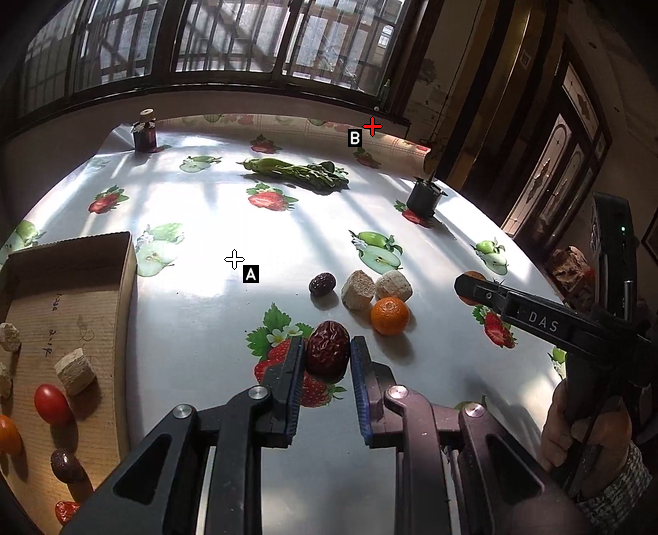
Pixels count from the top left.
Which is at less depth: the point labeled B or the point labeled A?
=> the point labeled A
